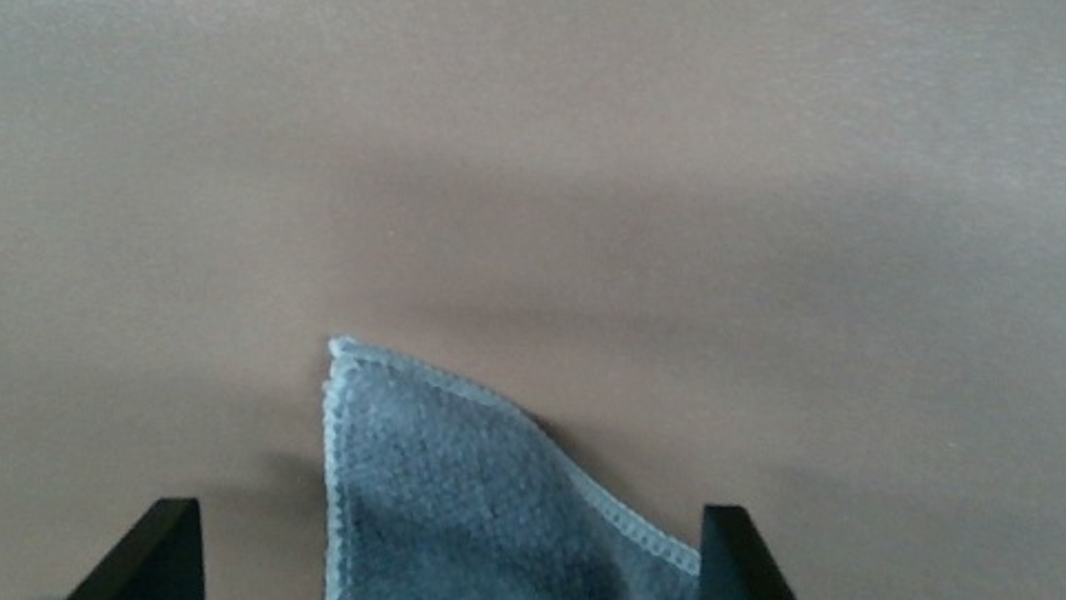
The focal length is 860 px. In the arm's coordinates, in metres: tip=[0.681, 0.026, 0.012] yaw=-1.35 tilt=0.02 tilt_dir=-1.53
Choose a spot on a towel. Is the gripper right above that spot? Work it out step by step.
Towel: pixel (469, 567)
Where the gripper would land: (460, 513)
Gap right in the picture ≈ 0.001 m
Gap up in the picture ≈ -0.013 m
Picture right, in the arm's axes = (cos(yaw), sin(yaw)) = (cos(-1.35), sin(-1.35)) = (0.219, -0.976)
Picture up, in the arm's axes = (-sin(yaw), cos(yaw)) = (0.976, 0.219)
Move = gap right × picture right + gap up × picture up = 0.001 × (0.219, -0.976) + (-0.013) × (0.976, 0.219) = (-0.012, -0.004) m
Goal = tip + move = (0.681, 0.026) + (-0.012, -0.004) = (0.669, 0.022) m
Distance to move = √((-0.012)² + (-0.004)²) = 0.013 m
Lined up (within 0.02 m)? 0.013 < 0.02, so yes
